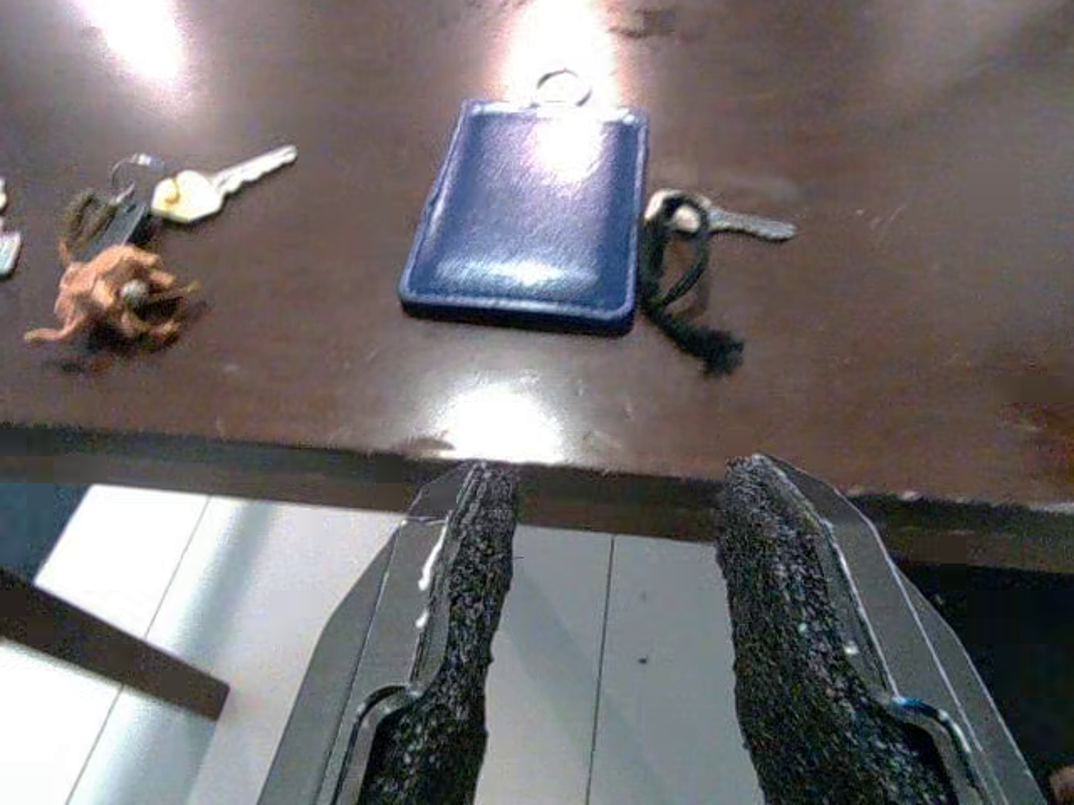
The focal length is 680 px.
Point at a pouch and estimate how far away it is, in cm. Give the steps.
Position in the image: (529, 210)
Edges: (426, 204), (640, 224)
Span in the image = sqrt((640 - 426)^2 + (224 - 204)^2) = 215 px
True span: about 6.9 cm
Depth = focal length * true span / span in the image = 680 * 6.9 / 215 = 21.8 cm
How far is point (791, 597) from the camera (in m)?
0.08
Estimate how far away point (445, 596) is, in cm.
7.6
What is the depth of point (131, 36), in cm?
29.7
